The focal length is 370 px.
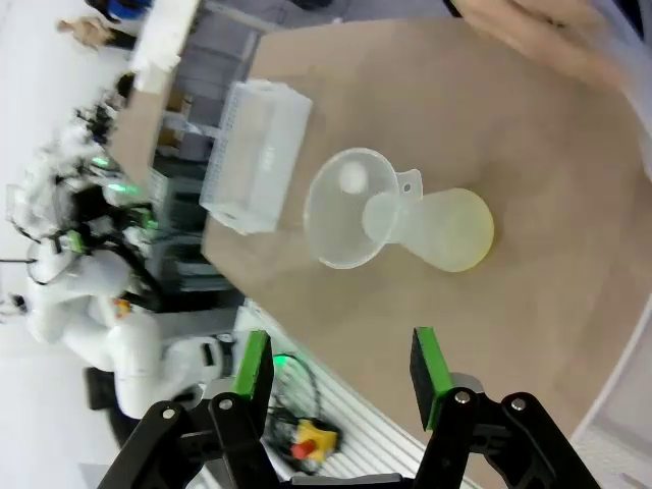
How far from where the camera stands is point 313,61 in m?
0.68

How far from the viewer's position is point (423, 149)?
0.50 meters

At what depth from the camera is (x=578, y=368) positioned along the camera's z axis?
1.099 feet

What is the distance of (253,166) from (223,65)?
99.43 inches

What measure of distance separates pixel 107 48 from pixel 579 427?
4.71 m

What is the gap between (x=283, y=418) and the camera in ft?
2.82

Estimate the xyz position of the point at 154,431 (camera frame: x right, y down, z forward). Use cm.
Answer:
(-4.9, 5.1, 8.8)

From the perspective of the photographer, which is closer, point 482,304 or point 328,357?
point 482,304

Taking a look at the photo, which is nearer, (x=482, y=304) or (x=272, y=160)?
(x=482, y=304)

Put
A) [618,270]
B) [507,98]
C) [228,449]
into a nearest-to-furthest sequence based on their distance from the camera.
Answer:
[228,449], [618,270], [507,98]

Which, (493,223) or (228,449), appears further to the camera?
(493,223)

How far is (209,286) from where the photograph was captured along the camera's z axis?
6.546ft

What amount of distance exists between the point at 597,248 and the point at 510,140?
16.9 centimetres

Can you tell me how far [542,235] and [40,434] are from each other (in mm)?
3015

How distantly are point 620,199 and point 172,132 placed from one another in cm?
366.6

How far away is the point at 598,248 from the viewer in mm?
330

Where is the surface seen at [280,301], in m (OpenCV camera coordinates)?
(-0.089, 0.098, 0.701)

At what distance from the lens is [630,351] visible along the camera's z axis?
0.29m

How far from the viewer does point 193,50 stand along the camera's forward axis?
329.3 centimetres

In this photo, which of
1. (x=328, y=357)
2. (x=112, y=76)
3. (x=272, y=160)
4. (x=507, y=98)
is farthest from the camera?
(x=112, y=76)

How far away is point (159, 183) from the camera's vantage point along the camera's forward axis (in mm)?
1653

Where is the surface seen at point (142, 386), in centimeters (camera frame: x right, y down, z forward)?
(-38.9, 28.8, 67.7)

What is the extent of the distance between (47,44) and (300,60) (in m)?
3.97
